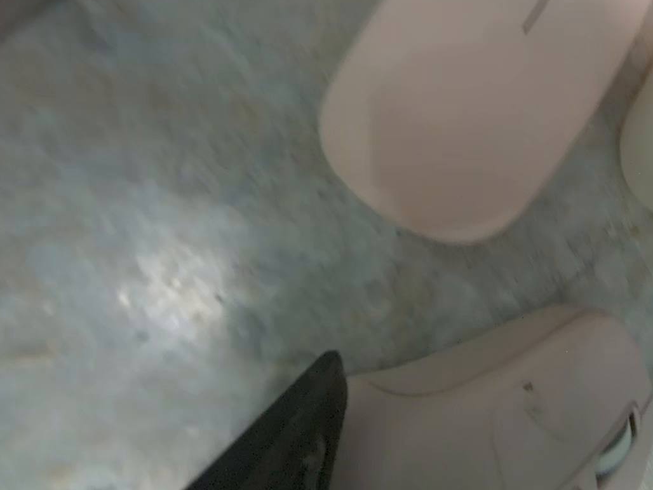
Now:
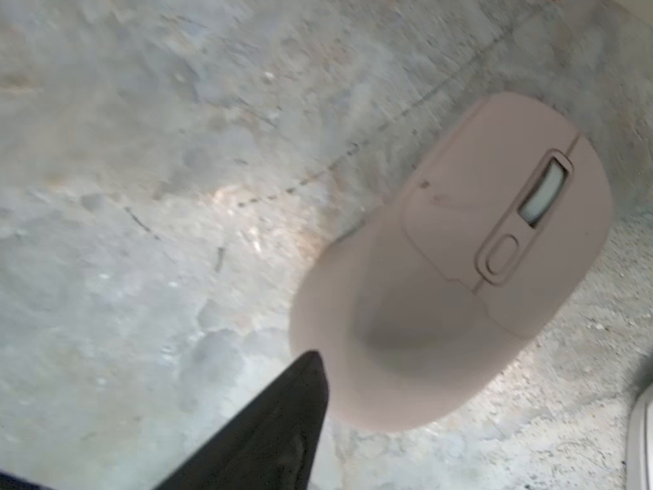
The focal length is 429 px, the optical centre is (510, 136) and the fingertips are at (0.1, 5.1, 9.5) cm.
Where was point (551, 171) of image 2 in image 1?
[627, 430]
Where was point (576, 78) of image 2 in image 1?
[645, 308]
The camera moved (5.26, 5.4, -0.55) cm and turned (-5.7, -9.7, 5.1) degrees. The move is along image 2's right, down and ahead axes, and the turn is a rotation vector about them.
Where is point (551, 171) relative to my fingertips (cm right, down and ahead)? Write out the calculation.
Match in image 1: (627, 430)
Lens distortion: small
Without the rotation = (627, 430) rotated by (5.7, 9.7, -5.1) degrees = (724, 373)
Parallax in y = 373 - 171 = 202 px
Pixels from centre = 373 - 136 = 237 px
Depth = (focal length × move down - pixels from centre × move ahead) / parallax = (429 × 5.4 - 237 × (-0.55)) / 202 = (2316.6 - (-130.35)) / 202 = 2446.95 / 202 = 12.1 cm
Right of the camera = (x - centre x) × depth / focal length = (551 - 510) × 12.1 / 429 = 1.2 cm
Down from the camera = (y - centre y) × depth / focal length = (171 - 136) × 12.1 / 429 = 1.0 cm
From the fingertips = (right, down, depth) - fingertips = (1.2, 1.0, 12.1) - (0.1, 5.1, 9.5) = (1.1, -4.1, 2.6) cm
Would the fingertips close on that exact spot? no
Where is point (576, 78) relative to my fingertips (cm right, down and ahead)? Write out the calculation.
Match in image 1: (645, 308)
Lens distortion: small, but non-square pixels can throw off triangulation
Depth by eye ≈ 14.8 cm
Right of the camera = (x - centre x) × depth / focal length = (576 - 510) × 14.8 / 429 = 2.3 cm
Down from the camera = (y - centre y) × depth / focal length = (78 - 136) × 14.8 / 429 = -2.0 cm
From the fingertips = (right, down, depth) - fingertips = (2.3, -2.0, 14.8) - (0.1, 5.1, 9.5) = (2.2, -7.1, 5.3) cm
Would the fingertips close on that exact spot? no
